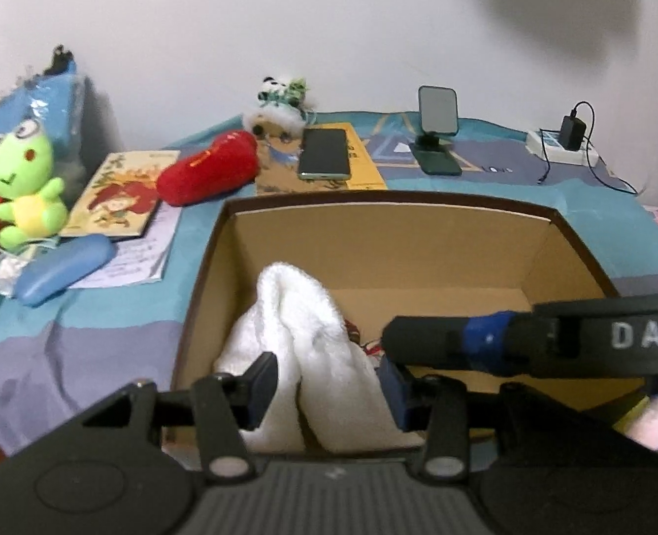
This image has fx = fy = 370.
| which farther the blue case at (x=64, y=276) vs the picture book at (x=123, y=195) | The picture book |
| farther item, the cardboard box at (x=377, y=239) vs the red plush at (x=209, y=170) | The red plush |
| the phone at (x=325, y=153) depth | 54 centimeters |
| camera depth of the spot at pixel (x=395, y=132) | 65 centimeters |
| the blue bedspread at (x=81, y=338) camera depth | 32 centimeters |
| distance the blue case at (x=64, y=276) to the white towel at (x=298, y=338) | 33 centimeters |
